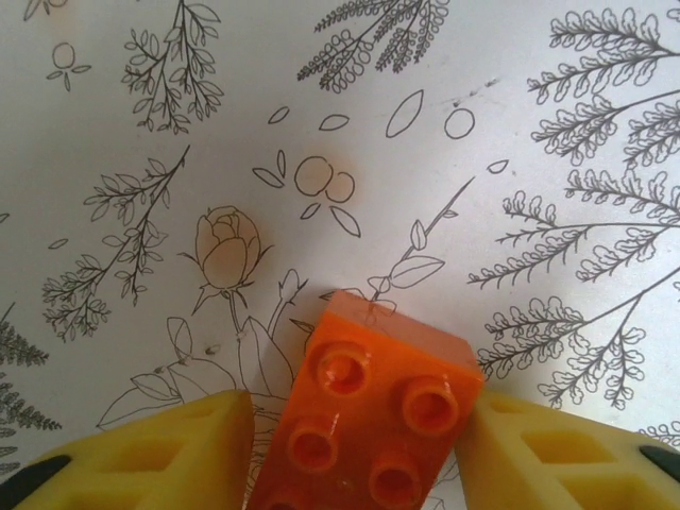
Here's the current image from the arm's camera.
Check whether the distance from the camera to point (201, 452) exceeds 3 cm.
yes
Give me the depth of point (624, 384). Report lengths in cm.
8.8 cm
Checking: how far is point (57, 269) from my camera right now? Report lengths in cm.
10.2 cm
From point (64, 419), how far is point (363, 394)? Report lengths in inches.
3.4 in
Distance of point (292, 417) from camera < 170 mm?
yes
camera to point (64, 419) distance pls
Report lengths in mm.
109 mm
